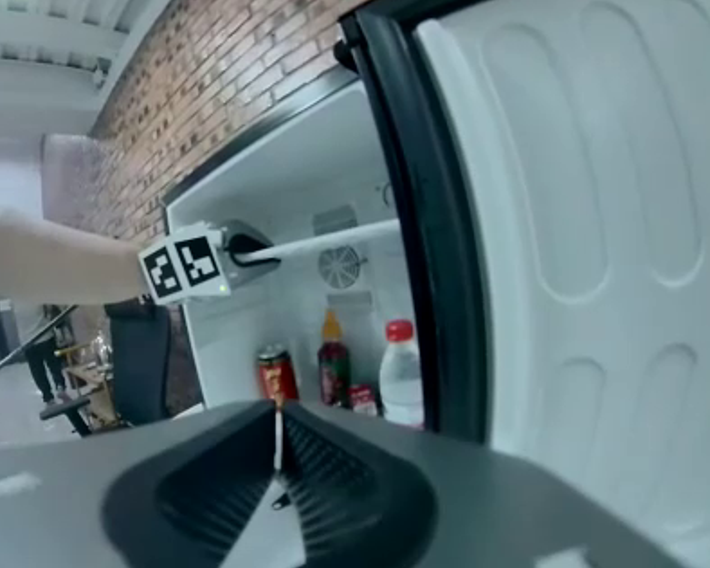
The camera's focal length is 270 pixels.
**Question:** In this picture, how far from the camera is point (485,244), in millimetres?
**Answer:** Around 140 millimetres.

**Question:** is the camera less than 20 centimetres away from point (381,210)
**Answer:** No.

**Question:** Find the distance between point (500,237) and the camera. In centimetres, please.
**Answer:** Around 13.6 centimetres.

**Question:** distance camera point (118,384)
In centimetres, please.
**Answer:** Around 87.2 centimetres.

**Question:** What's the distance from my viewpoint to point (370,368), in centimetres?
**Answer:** Around 48.0 centimetres.

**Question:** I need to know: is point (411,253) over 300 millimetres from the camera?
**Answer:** No.

